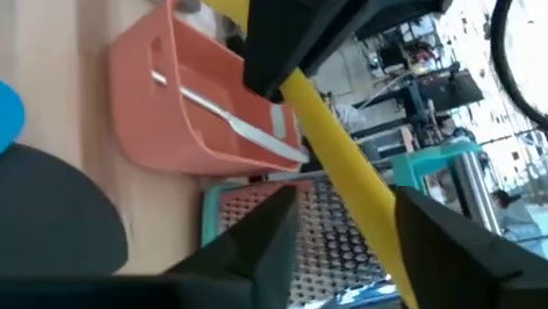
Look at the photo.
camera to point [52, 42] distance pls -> about 285 mm
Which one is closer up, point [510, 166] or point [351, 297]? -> point [351, 297]
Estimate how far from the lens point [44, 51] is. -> about 277 mm
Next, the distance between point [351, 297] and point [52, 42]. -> about 292 mm
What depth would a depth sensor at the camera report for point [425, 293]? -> about 81 mm
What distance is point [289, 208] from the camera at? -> about 89 mm
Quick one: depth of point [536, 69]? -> about 3368 mm
